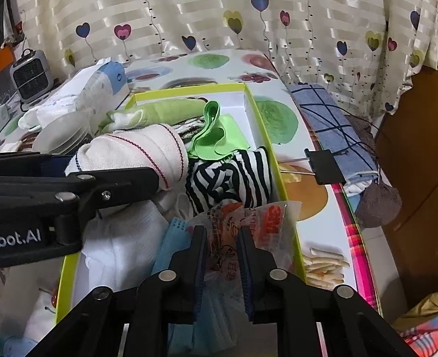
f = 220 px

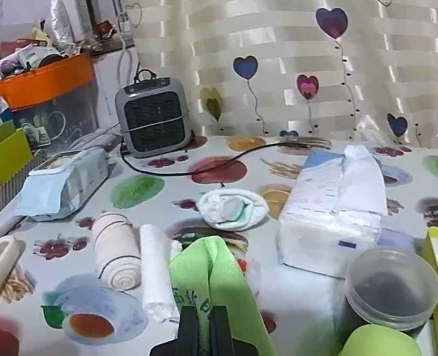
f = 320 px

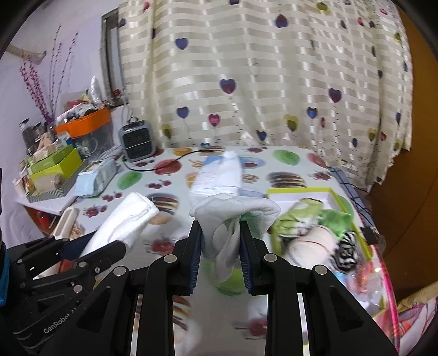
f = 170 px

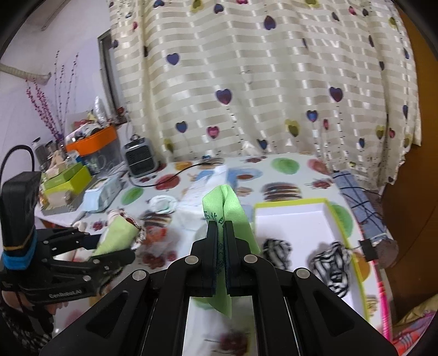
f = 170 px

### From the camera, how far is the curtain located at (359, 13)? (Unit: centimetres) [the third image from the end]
51.0 cm.

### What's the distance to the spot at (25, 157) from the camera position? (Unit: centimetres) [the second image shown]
61.4 cm.

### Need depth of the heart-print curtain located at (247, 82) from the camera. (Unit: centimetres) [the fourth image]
49.7 cm.

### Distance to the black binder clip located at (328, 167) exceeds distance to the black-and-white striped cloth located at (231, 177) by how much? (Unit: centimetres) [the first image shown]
4.8 cm.

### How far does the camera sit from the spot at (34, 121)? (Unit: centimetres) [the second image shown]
67.3 cm.

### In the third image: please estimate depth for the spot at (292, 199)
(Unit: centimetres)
32.6 cm.

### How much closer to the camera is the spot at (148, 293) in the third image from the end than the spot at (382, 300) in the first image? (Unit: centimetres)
37.2 cm.

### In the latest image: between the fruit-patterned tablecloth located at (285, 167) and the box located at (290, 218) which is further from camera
The fruit-patterned tablecloth.

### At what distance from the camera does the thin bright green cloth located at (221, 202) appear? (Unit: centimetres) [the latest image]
12.9 cm.

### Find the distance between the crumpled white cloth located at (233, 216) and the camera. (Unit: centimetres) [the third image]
10.8 cm.

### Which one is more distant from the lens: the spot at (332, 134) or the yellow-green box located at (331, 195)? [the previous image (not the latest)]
The spot at (332, 134).

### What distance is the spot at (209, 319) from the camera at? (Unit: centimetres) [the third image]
16.3 cm.

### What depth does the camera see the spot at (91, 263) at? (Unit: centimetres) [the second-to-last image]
8.8 cm.

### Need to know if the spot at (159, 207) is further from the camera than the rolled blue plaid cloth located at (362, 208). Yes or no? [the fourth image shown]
No.

